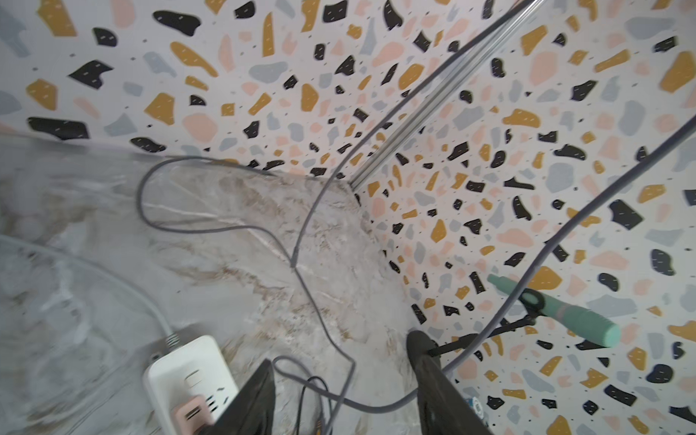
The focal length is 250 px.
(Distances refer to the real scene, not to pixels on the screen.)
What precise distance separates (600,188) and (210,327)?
0.78 meters

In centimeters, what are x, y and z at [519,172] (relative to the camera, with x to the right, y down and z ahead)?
(41.1, -10.1, 61.7)

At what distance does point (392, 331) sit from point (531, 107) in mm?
585

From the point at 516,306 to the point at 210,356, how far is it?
669mm

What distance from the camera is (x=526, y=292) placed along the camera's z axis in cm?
50.2

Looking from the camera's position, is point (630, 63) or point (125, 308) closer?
point (125, 308)

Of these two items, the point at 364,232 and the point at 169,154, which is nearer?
the point at 169,154

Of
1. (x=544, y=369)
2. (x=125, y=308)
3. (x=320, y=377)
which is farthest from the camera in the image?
(x=544, y=369)

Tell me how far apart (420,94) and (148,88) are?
0.57 metres

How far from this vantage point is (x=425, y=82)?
617mm

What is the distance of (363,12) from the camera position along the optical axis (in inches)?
16.92

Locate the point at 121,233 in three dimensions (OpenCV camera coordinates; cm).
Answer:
(-30.9, 2.0, 33.9)

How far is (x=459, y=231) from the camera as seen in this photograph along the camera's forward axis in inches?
27.41

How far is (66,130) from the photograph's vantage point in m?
0.34

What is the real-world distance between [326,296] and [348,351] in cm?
10.5

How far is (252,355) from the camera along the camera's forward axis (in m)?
0.36

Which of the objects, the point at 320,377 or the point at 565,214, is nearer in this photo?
the point at 320,377

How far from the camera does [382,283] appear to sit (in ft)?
2.16

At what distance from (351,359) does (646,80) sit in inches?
29.62

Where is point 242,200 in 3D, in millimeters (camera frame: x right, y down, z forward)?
(-212, -30, 504)

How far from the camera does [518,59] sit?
608mm

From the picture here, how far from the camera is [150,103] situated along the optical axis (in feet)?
1.24

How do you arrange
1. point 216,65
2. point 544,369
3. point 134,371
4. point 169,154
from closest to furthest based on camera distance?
point 134,371, point 216,65, point 169,154, point 544,369
